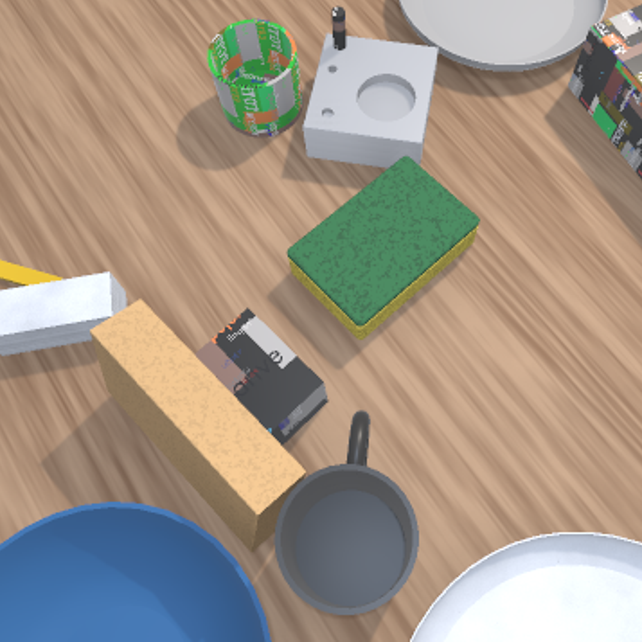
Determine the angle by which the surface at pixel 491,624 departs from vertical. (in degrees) Approx. 90 deg
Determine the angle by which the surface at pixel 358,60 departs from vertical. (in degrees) Approx. 90 deg
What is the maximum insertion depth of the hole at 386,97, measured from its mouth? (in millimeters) Approx. 9 mm
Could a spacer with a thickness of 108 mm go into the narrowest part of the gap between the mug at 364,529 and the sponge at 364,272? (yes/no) No
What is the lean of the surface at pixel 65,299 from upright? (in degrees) Approx. 90 deg
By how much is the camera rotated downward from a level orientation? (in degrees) Approx. 68 deg
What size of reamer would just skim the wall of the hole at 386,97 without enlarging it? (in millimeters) Approx. 43 mm
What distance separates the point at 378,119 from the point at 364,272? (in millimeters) Approx. 125 mm
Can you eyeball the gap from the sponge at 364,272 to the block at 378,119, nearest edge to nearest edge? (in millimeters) Approx. 8 mm
